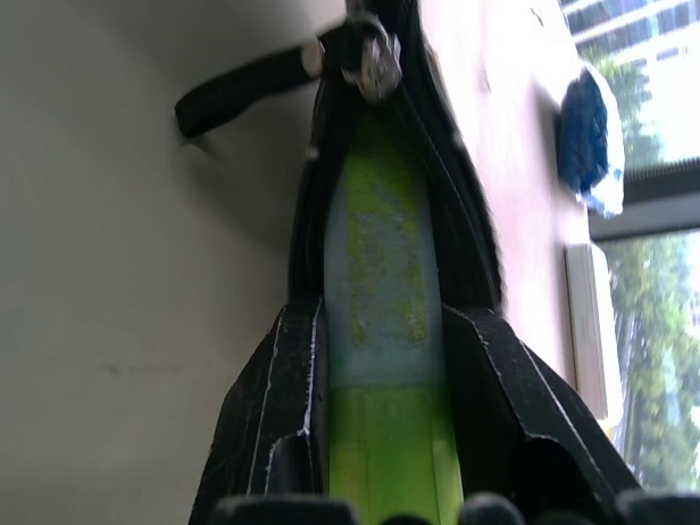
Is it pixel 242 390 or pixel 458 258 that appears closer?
pixel 242 390

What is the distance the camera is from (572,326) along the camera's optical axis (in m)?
0.431

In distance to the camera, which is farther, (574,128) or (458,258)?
(574,128)

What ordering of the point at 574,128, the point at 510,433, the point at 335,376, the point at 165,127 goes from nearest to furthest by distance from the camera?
the point at 510,433
the point at 335,376
the point at 165,127
the point at 574,128

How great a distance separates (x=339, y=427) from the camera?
8.2cm

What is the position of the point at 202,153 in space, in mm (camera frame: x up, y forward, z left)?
(32, 132, 44)

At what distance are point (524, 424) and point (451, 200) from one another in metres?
0.050

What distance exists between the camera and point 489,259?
9.7 centimetres

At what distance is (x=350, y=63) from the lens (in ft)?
0.303

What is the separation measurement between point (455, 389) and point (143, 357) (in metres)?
0.075

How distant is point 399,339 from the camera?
87 mm

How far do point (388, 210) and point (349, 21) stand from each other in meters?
0.040

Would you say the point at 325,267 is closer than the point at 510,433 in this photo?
No

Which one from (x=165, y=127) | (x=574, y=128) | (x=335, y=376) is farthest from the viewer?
(x=574, y=128)

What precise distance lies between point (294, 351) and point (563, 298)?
41.8 cm

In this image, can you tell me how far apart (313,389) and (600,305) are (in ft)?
1.448

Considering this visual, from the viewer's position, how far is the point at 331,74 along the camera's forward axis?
0.096 metres

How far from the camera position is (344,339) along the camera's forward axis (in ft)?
0.286

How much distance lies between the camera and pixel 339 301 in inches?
3.54

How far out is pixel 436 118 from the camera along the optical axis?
0.310 ft

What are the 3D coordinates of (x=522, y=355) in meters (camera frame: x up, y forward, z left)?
(-0.015, 0.073, -0.028)

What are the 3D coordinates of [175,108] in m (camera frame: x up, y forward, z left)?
(0.044, 0.127, 0.050)

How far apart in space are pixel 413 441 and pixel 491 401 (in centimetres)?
1.9
